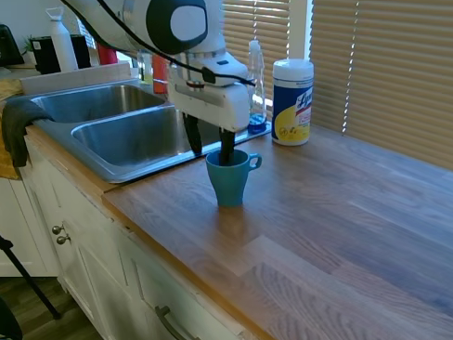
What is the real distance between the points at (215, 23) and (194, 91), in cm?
12.8
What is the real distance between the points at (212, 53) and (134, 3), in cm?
14.0
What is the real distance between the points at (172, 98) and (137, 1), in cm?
24.0
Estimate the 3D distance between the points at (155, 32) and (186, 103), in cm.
20.4
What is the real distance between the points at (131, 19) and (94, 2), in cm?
7.6
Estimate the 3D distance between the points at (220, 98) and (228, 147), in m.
0.098
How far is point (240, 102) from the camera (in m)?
0.603
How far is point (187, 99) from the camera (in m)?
0.679
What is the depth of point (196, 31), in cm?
52.6
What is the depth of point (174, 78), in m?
0.680
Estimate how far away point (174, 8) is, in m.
0.484
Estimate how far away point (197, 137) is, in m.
0.739
